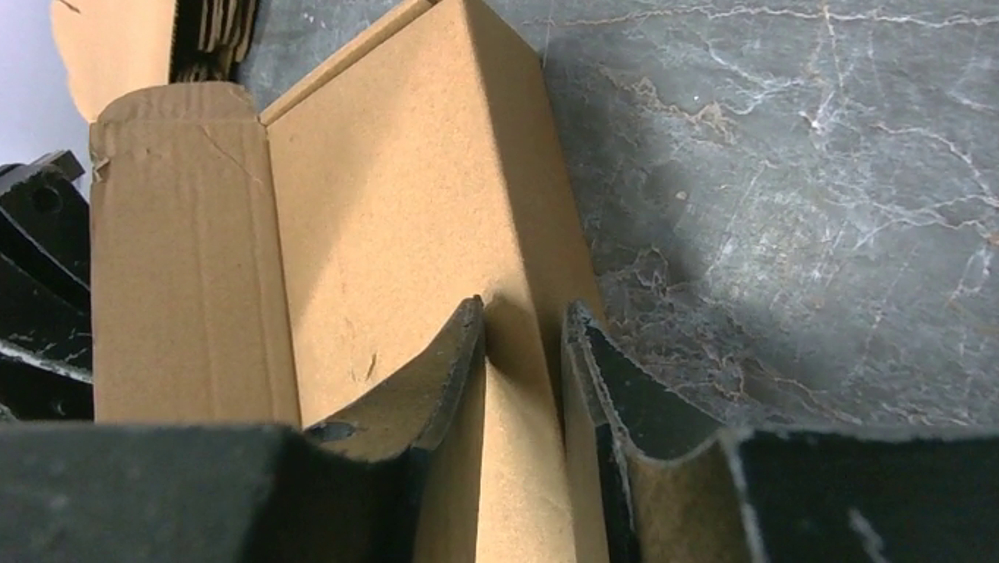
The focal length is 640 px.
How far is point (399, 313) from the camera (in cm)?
16.7
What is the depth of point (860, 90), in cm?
14.3
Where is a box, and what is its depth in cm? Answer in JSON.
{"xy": [303, 226], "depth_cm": 19.2}
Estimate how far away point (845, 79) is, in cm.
14.5
